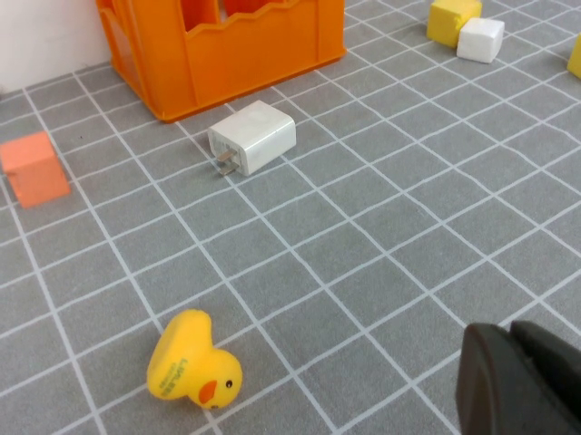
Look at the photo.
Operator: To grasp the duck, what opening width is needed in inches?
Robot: 1.8
